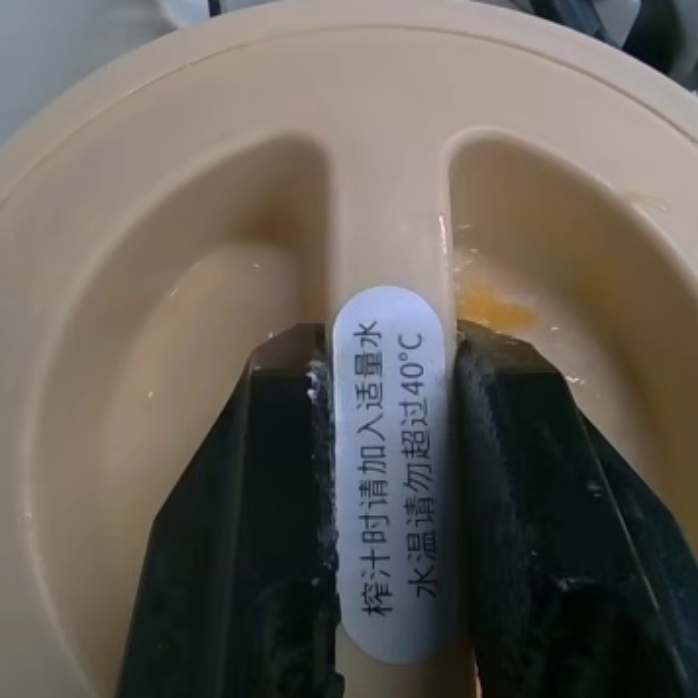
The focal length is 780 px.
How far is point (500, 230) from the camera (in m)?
0.114
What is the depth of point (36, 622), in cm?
8.5
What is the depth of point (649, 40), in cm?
20.3
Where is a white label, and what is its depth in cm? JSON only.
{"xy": [393, 451], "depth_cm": 8.3}
